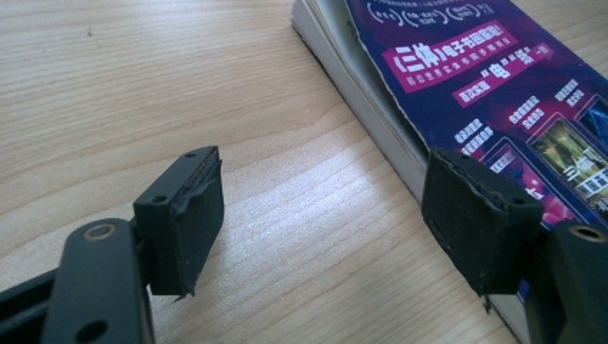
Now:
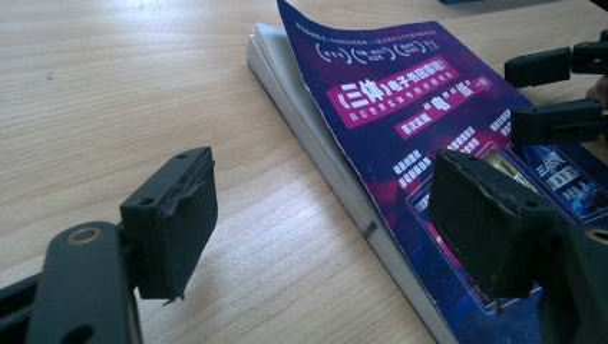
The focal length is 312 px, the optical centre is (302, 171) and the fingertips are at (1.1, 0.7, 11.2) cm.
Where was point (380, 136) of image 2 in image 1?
[439, 103]
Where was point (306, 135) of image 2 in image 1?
[360, 99]
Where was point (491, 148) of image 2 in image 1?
[557, 119]
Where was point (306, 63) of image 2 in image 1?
[360, 23]
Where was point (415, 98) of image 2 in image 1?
[471, 64]
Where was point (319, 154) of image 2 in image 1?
[374, 119]
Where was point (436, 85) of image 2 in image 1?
[494, 51]
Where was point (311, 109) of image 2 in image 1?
[368, 71]
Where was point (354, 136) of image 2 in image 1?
[413, 101]
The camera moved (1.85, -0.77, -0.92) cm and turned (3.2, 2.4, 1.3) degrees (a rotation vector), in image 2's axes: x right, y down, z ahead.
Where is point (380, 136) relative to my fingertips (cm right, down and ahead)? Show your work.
Match in image 1: (439, 103)
Lens distortion: small
Without the rotation = (439, 103) rotated by (-3.2, -2.4, -1.3) degrees = (421, 119)
Shift in x = 421 - 380 = 41 px
Pixels from centre = 421 - 302 = 119 px
Depth = (focal length * move right - pixels from centre * move ahead) / shift = (312 * 1.85 - 119 * (-0.92)) / 41 = (577.2 - (-109.48)) / 41 = 686.68 / 41 = 16.7 cm
Right of the camera = (x - centre x) * depth / focal length = (380 - 302) * 16.7 / 312 = 4.2 cm
Down from the camera = (y - centre y) * depth / focal length = (136 - 171) * 16.7 / 312 = -1.9 cm
From the fingertips = (right, down, depth) - fingertips = (4.2, -1.9, 16.7) - (1.1, 0.7, 11.2) = (3.1, -2.6, 5.5) cm
Between the fingers? no
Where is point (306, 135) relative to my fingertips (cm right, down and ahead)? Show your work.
Match in image 1: (360, 99)
Lens distortion: small
Without the rotation = (360, 99) rotated by (-3.2, -2.4, -1.3) degrees = (345, 116)
Shift in x = 345 - 306 = 39 px
Pixels from centre = 345 - 302 = 43 px
Depth = (focal length * move right - pixels from centre * move ahead) / shift = (312 * 1.85 - 43 * (-0.92)) / 39 = (577.2 - (-39.56)) / 39 = 616.76 / 39 = 15.8 cm
Right of the camera = (x - centre x) * depth / focal length = (306 - 302) * 15.8 / 312 = 0.2 cm
Down from the camera = (y - centre y) * depth / focal length = (135 - 171) * 15.8 / 312 = -1.8 cm
From the fingertips = (right, down, depth) - fingertips = (0.2, -1.8, 15.8) - (1.1, 0.7, 11.2) = (-0.9, -2.5, 4.6) cm
Between the fingers? no
